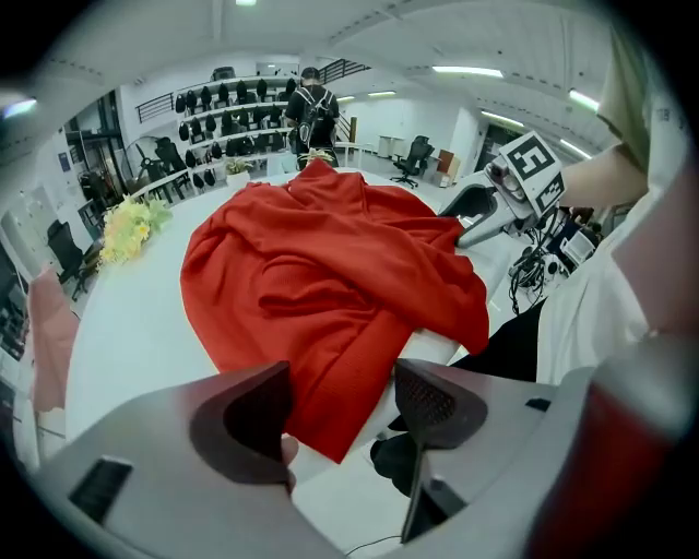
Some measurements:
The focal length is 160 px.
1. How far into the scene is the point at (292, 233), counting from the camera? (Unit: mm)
189 millimetres
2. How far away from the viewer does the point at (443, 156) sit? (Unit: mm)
3611 millimetres
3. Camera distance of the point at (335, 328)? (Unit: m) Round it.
0.13 metres
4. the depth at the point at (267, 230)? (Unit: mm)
186 millimetres
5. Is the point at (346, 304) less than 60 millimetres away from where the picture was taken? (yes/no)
no
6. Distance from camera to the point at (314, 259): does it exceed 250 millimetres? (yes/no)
no
